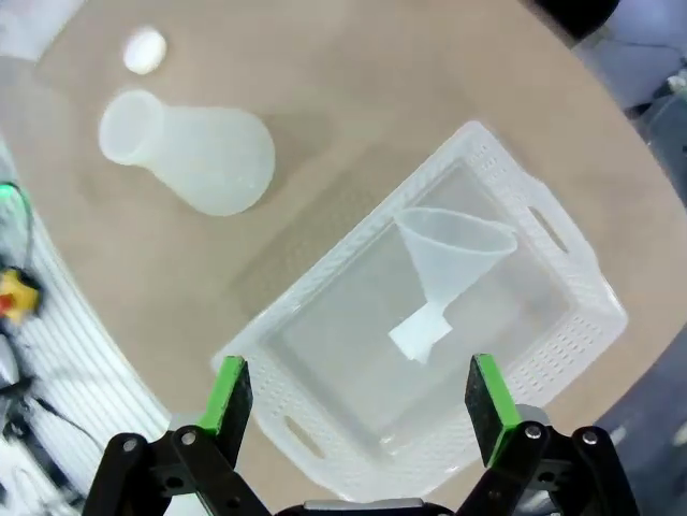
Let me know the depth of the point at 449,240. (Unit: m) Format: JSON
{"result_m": 0.349}

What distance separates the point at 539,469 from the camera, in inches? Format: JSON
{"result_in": 3.4}

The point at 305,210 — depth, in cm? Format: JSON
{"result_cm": 36.3}

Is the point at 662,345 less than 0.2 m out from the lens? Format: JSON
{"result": false}

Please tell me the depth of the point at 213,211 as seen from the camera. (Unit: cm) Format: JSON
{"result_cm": 35.3}

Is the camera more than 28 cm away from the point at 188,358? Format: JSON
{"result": true}

